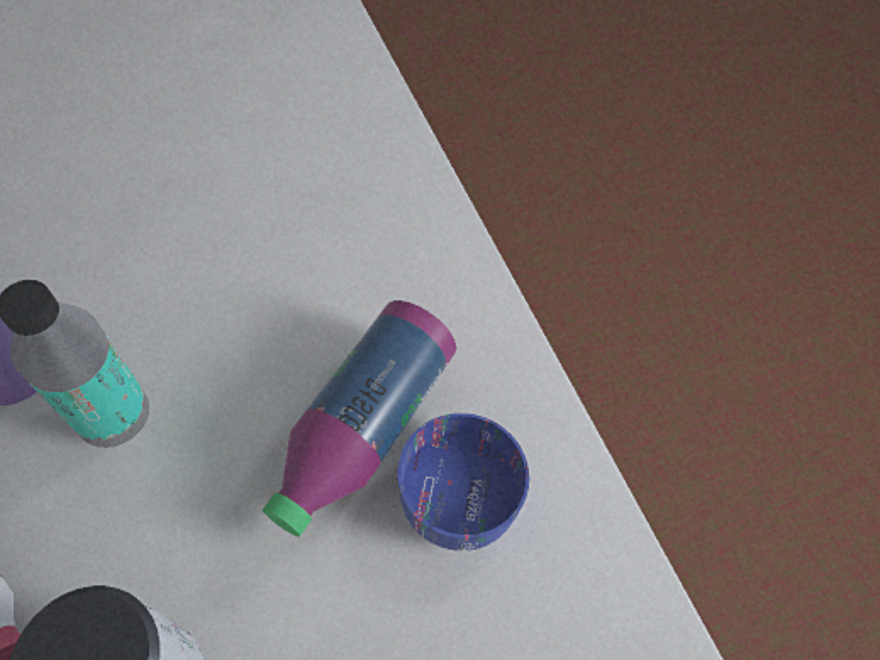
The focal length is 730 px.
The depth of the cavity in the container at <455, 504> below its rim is 29 millimeters.
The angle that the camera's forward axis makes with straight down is 31°.
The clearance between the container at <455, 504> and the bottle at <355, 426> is 8 millimeters.
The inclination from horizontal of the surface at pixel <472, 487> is 0°.
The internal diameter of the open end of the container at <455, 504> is 83 millimeters.
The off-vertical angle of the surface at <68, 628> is 90°.
